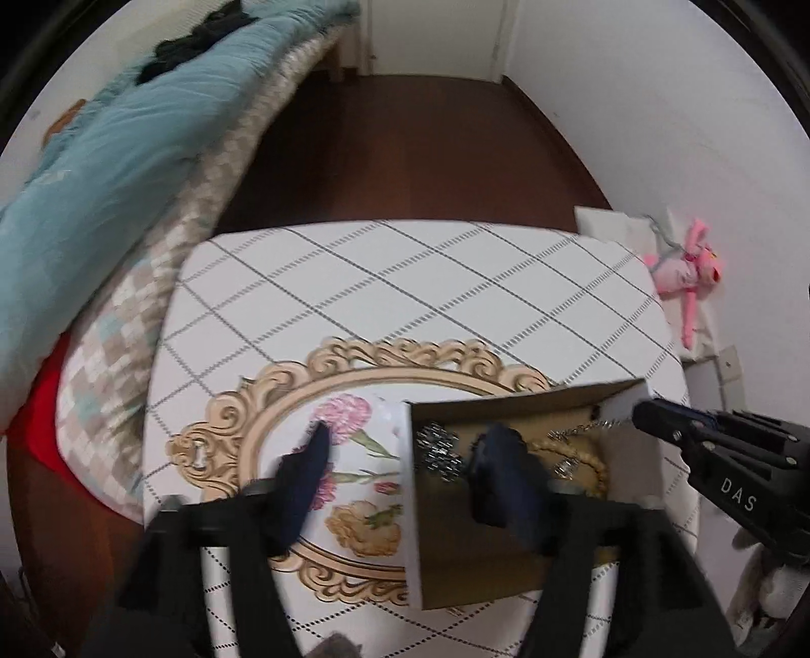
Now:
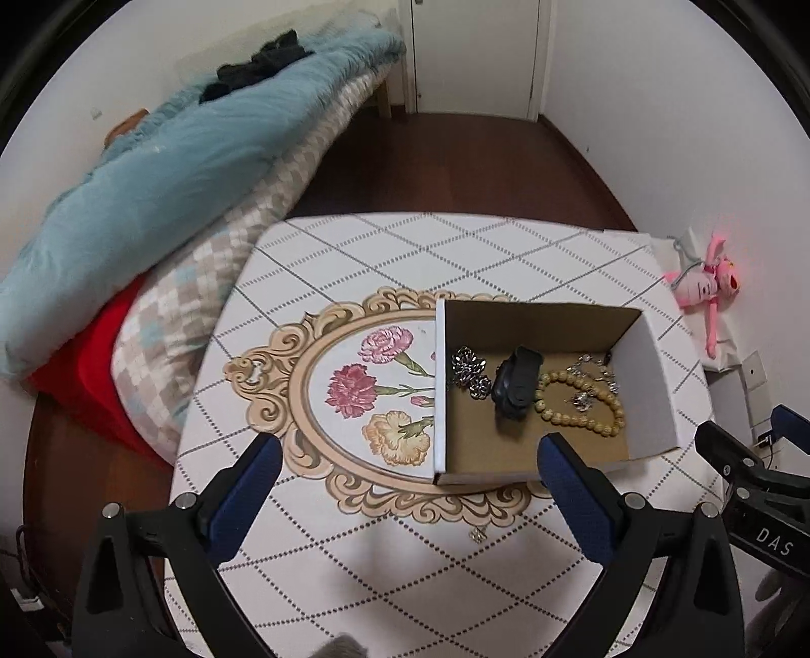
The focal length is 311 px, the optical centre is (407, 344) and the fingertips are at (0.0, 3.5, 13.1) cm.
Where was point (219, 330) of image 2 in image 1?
[153, 399]
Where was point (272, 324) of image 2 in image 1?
[206, 393]
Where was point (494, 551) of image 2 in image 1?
[474, 621]
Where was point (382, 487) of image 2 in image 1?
[356, 577]
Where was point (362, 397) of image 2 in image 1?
[321, 486]
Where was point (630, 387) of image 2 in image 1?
[616, 447]
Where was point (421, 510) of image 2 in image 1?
[398, 595]
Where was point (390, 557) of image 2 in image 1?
[374, 634]
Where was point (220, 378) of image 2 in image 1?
[165, 461]
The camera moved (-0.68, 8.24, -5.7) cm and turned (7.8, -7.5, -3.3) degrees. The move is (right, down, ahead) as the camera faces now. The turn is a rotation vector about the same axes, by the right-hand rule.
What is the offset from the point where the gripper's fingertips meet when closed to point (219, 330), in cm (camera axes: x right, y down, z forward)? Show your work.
Same point in image 1: (153, 399)
Lens distortion: too large to triangulate
Estimated depth ≈ 29.0 cm
Right of the camera ≈ -20.2 cm
Down from the camera ≈ -1.4 cm
Offset = (right, down, depth) - fingertips = (-20.2, -1.4, 29.0) - (0.0, 3.5, 13.1) = (-20.2, -4.9, 15.9) cm
Is that point where the fingertips would close? no
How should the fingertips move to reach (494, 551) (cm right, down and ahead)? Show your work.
Same point in image 1: (474, 621)
Lens distortion: too large to triangulate
Estimated depth ≈ 18.2 cm
Right of the camera ≈ 6.3 cm
Down from the camera ≈ 15.0 cm
Offset = (right, down, depth) - fingertips = (6.3, 15.0, 18.2) - (0.0, 3.5, 13.1) = (6.3, 11.5, 5.1) cm
Is that point where the fingertips would close? no
